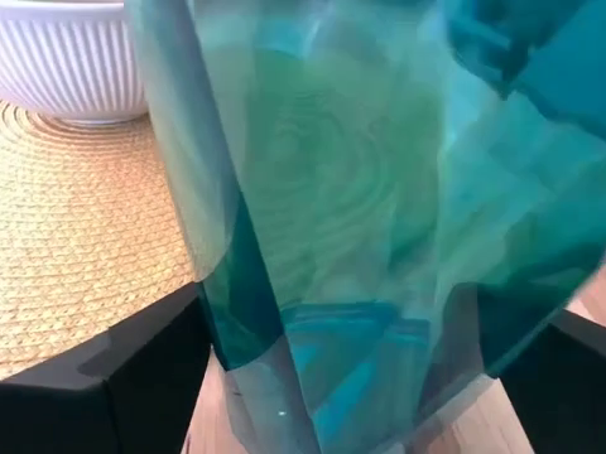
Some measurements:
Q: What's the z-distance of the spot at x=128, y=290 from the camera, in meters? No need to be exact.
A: Close to 0.15 m.
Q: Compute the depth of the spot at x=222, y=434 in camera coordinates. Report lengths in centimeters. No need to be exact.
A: Close to 12 cm.
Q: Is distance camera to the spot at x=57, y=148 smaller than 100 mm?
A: No.
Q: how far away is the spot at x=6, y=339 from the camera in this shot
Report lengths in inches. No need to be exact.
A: About 5 in.
